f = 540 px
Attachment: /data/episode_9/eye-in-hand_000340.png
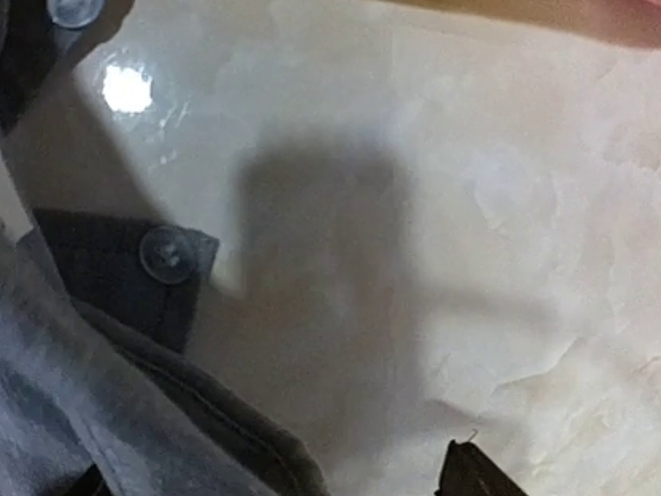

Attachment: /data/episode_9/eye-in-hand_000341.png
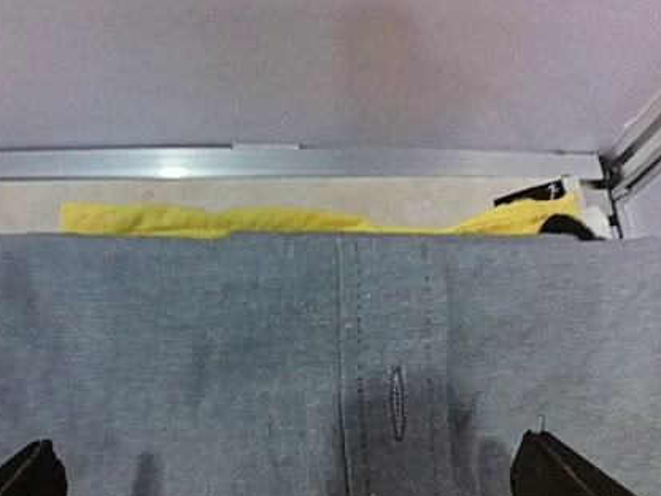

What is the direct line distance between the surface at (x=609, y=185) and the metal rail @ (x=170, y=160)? 31.5 centimeters
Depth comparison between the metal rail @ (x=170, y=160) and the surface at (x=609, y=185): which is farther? the surface at (x=609, y=185)
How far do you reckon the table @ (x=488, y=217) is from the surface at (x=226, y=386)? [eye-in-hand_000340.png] 6.9 centimeters
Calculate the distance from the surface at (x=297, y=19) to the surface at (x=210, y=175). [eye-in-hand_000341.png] 12.3 centimeters
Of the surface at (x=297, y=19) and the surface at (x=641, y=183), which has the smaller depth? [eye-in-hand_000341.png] the surface at (x=297, y=19)
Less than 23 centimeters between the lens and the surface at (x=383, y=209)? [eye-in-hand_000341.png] no
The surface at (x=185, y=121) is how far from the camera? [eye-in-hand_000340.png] 10.4 centimeters
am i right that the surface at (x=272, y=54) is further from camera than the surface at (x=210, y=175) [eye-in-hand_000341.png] no
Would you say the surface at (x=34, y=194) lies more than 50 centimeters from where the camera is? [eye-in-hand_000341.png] no
